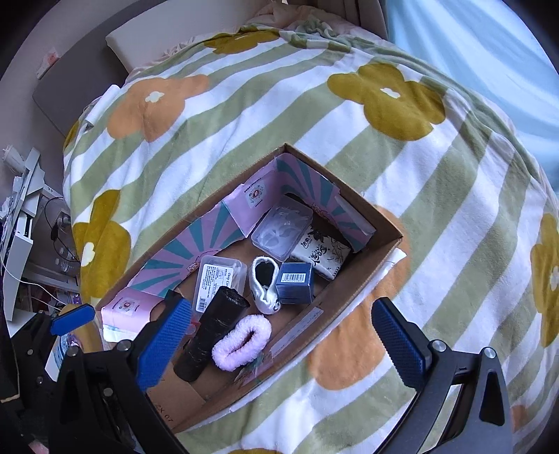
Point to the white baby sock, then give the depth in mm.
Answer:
(263, 283), 247 mm

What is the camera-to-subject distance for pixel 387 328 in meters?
0.090

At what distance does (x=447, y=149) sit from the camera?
0.266 metres

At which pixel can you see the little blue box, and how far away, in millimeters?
[293, 282], 234 millimeters

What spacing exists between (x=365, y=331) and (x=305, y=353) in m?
0.128

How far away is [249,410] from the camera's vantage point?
0.213 metres

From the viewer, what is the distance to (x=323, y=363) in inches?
9.38

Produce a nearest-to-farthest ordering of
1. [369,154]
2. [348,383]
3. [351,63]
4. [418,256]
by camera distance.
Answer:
[348,383]
[418,256]
[369,154]
[351,63]

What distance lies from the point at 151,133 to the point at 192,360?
44.1 cm

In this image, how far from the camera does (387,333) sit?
8.9 centimetres

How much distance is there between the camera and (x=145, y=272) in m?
0.208

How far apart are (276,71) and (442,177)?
1.412 feet

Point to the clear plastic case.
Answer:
(281, 227)

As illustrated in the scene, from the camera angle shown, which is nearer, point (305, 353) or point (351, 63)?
point (305, 353)

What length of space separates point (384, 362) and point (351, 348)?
56mm

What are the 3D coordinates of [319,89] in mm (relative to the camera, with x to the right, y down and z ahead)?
(79, -301, 350)

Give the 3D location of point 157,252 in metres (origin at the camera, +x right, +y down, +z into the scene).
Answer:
(-0.134, 0.016, 0.207)

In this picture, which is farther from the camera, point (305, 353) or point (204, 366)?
point (204, 366)

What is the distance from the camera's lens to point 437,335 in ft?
0.737

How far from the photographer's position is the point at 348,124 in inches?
12.54
